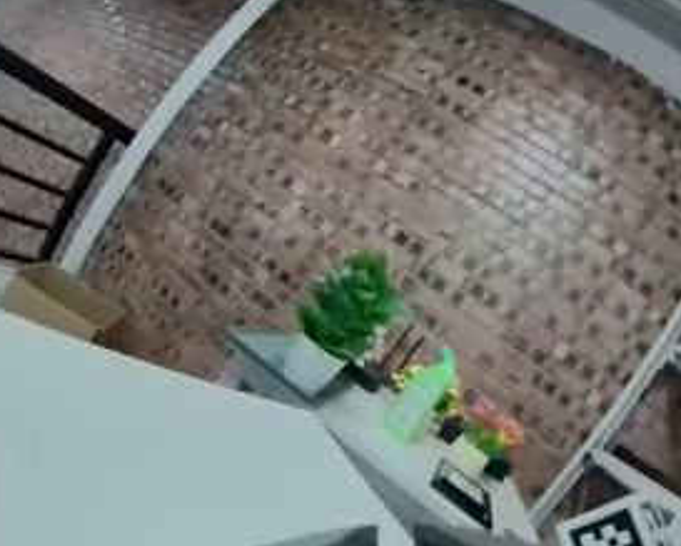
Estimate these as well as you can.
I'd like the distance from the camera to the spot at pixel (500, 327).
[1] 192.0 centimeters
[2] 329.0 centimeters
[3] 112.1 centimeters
3
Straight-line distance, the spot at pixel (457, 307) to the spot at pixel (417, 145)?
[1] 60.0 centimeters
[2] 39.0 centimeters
1
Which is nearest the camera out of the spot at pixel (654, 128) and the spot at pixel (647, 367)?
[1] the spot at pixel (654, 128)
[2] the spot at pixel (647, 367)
2
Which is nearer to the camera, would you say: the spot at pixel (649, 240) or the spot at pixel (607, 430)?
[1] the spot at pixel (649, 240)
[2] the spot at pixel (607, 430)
2
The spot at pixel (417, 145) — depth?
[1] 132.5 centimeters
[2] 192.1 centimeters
1
